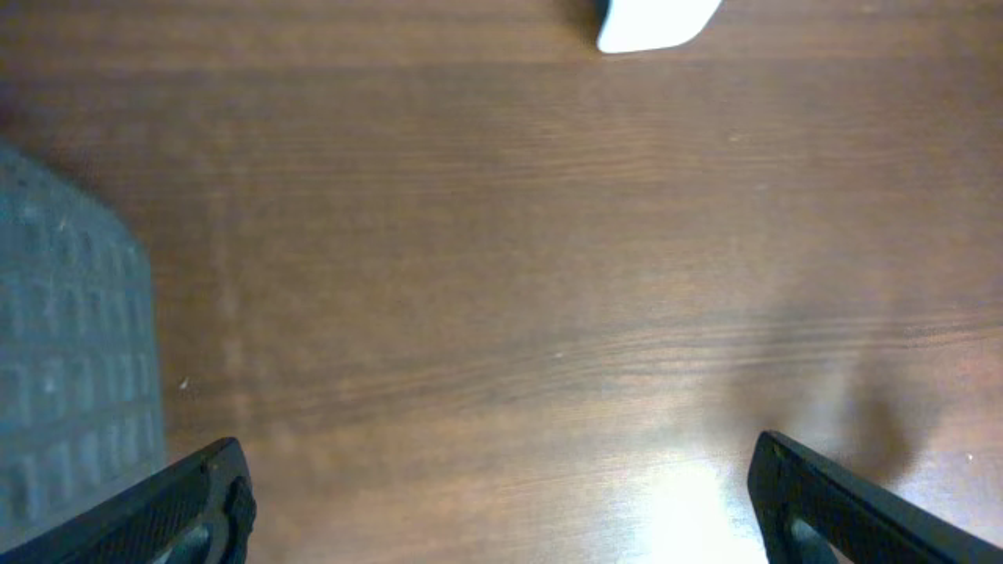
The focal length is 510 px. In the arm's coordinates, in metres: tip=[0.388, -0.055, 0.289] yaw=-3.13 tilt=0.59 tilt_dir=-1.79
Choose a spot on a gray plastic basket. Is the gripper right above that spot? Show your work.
Gray plastic basket: at (82, 417)
Where the gripper would land: (443, 371)
Gap right in the image ≈ -0.182 m
Gap up in the image ≈ -0.017 m
Image right, in the arm's axes = (cos(yaw), sin(yaw)) = (cos(-3.13), sin(-3.13)) = (-1.000, -0.012)
Image up, in the arm's axes = (-sin(yaw), cos(yaw)) = (0.012, -1.000)
Move = gap right · image right + gap up · image up = -0.182 · (-1.000, -0.012) + (-0.017) · (0.012, -1.000) = (0.182, 0.019) m
Goal = tip + move = (0.388, -0.055) + (0.182, 0.019) = (0.570, -0.036) m
Length of the move = √(0.182² + 0.019²) = 0.183 m
Lined up (within 0.02 m)? 0.183 ≥ 0.02, so no
